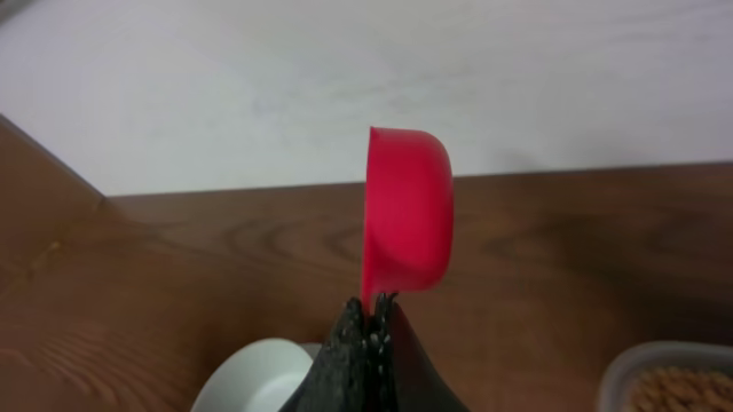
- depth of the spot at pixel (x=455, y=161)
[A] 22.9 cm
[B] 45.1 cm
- B
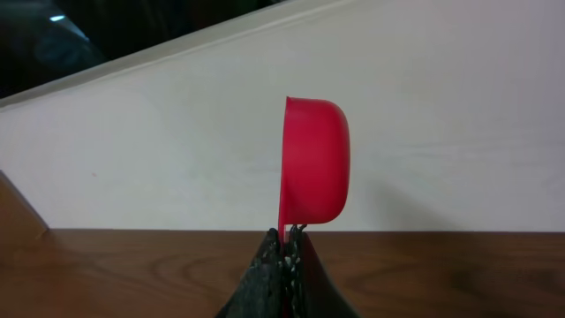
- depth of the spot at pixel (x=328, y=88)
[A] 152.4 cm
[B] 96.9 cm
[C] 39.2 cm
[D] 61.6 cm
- C
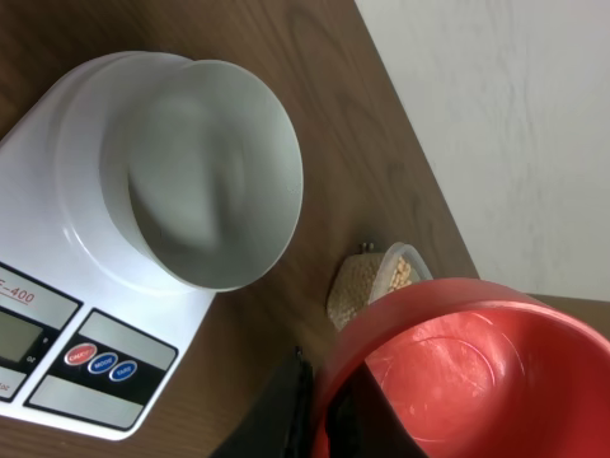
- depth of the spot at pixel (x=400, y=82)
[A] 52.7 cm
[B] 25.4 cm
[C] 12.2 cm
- A
